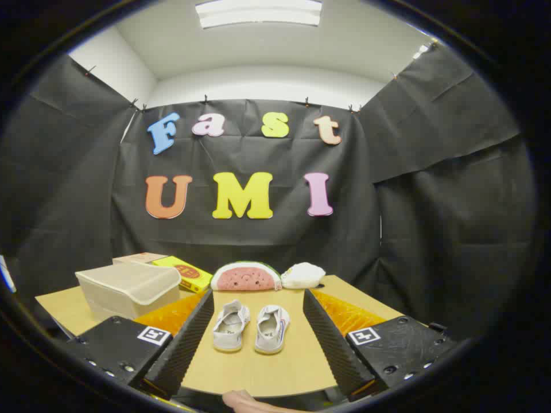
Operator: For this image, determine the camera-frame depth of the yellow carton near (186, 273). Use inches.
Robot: 27.4 inches.
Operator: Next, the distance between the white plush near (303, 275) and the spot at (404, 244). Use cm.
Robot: 65.4 centimeters.
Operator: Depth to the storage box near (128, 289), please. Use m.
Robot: 0.268 meters.
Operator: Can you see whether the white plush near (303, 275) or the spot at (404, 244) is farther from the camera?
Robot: The spot at (404, 244).
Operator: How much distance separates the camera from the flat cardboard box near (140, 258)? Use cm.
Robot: 67.6 centimeters.
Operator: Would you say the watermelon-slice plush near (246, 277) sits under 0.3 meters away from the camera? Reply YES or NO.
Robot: NO.
